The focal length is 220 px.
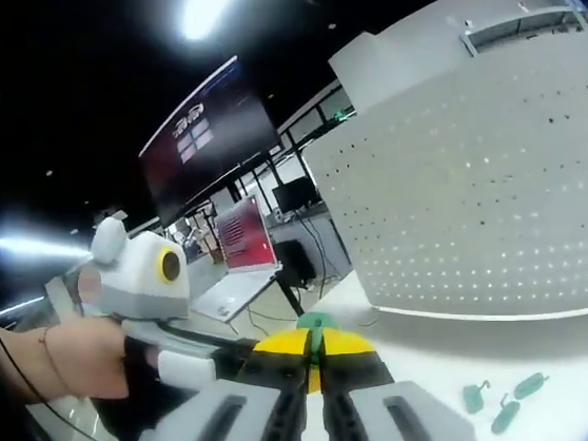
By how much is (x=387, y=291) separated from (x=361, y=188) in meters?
0.213

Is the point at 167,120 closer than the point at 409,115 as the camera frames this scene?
No

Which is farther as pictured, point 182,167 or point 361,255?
point 182,167

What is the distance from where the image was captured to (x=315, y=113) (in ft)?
13.258

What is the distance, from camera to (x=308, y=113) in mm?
4159

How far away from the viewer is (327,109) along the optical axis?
12.378ft

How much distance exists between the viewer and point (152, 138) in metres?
0.719

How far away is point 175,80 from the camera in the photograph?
75.08 inches

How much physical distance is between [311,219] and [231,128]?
6.864ft

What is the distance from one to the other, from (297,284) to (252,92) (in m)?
2.493

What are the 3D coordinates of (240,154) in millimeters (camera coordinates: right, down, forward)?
(-152, -186, 601)

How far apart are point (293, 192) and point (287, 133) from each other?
2.341m

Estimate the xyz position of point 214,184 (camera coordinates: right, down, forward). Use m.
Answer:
(-0.249, -0.113, 0.661)

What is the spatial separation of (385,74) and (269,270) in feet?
8.888

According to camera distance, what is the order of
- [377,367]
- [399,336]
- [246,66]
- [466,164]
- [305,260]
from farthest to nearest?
1. [305,260]
2. [246,66]
3. [399,336]
4. [466,164]
5. [377,367]

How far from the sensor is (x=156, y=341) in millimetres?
94

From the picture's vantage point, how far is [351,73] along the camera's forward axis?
7.963 ft

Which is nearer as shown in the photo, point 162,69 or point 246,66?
point 246,66

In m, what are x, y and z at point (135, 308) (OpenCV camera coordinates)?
(-0.105, 0.056, 0.111)

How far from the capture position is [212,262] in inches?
176.72

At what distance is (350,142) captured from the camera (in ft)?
1.064

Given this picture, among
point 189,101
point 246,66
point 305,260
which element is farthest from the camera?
point 305,260

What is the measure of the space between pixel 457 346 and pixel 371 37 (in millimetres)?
3163
